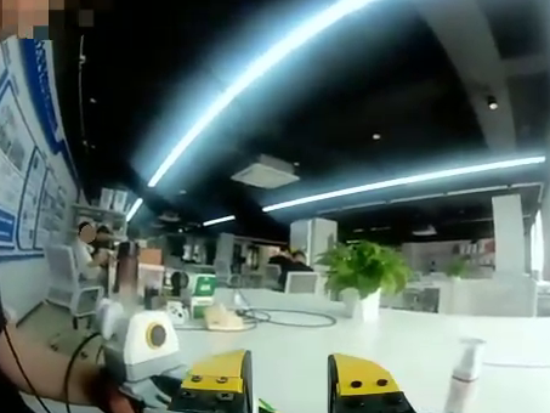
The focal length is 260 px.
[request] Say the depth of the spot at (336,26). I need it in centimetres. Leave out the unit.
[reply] 171.3
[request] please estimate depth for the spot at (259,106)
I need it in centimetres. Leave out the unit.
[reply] 283.1
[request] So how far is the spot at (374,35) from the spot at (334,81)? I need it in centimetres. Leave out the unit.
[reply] 69.3
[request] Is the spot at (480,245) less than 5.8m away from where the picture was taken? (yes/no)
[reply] yes
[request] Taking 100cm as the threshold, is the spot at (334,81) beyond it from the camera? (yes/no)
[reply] yes
